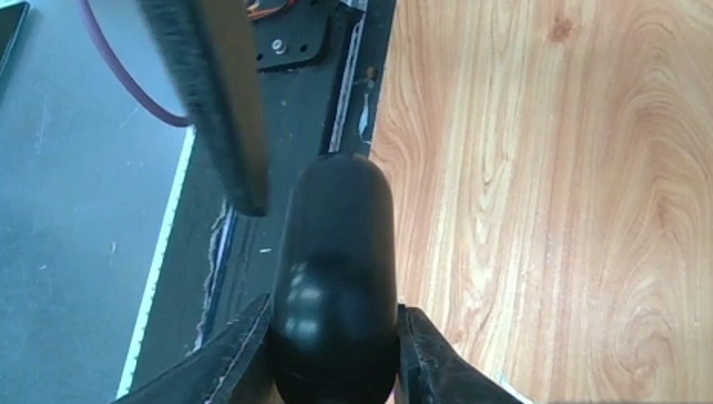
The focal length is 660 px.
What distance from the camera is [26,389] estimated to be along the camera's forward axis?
494 millimetres

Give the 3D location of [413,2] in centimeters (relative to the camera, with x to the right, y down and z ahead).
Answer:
(3.8, -13.4, 45.3)

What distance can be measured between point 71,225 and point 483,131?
35.6 cm

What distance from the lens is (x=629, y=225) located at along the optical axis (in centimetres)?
32.0

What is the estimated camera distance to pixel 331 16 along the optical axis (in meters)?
0.475

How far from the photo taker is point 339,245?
0.123 m

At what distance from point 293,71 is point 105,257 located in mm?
203

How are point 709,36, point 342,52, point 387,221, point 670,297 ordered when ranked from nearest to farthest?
1. point 387,221
2. point 670,297
3. point 709,36
4. point 342,52

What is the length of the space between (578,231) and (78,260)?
38.7 cm

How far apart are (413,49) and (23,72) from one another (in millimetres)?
458

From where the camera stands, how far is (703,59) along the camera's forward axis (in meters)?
0.334

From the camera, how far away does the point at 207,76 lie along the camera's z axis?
9.5cm

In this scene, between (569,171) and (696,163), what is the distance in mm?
61

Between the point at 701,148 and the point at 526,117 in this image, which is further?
the point at 526,117

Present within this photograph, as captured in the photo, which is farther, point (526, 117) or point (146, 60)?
point (146, 60)

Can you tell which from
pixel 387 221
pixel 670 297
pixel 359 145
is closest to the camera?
pixel 387 221

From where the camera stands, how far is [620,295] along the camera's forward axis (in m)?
0.309

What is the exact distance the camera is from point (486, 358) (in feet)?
1.079

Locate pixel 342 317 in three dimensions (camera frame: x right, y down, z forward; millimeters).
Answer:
(-2, 20, 113)

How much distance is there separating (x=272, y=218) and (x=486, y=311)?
6.46 inches

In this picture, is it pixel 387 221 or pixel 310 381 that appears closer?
pixel 310 381

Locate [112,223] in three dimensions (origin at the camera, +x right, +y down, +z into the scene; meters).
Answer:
(-0.192, 0.017, 0.519)

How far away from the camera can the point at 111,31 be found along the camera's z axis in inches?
24.93
